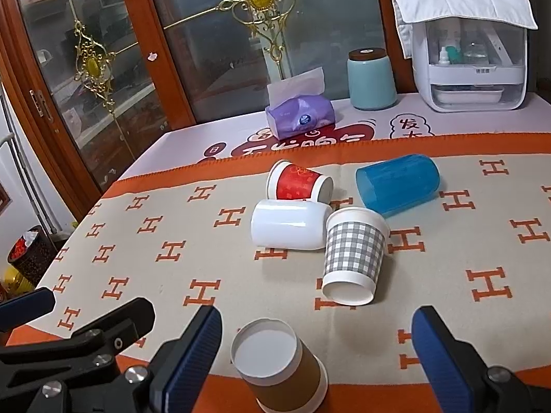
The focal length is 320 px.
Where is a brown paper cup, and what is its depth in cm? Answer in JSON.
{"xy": [288, 380], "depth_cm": 21.6}
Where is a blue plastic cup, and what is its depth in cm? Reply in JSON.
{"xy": [394, 185], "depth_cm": 40.2}
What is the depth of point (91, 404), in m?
0.067
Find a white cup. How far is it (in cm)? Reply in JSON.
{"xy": [285, 225], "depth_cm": 38.6}
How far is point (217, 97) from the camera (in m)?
0.877
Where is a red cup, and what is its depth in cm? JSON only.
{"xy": [290, 183], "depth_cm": 43.7}
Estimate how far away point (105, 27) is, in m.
1.642
